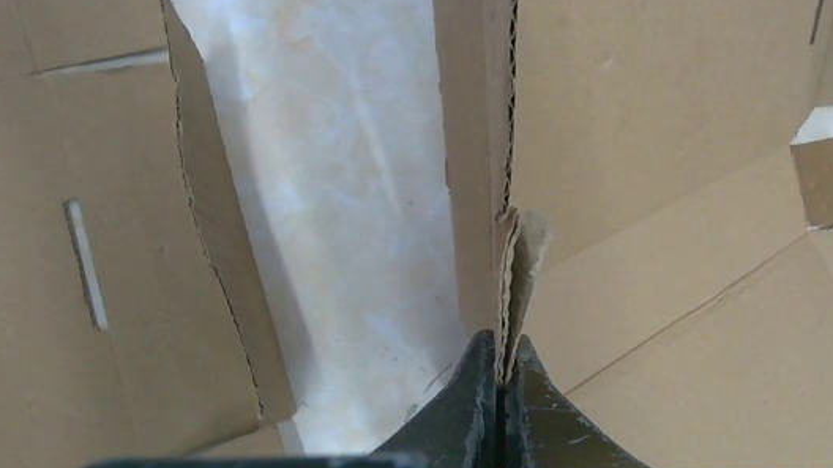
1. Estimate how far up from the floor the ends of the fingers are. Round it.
The tips are 0.16 metres up.
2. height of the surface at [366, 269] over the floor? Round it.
Its height is 0.00 metres.
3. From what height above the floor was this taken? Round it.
It's 0.30 metres up.
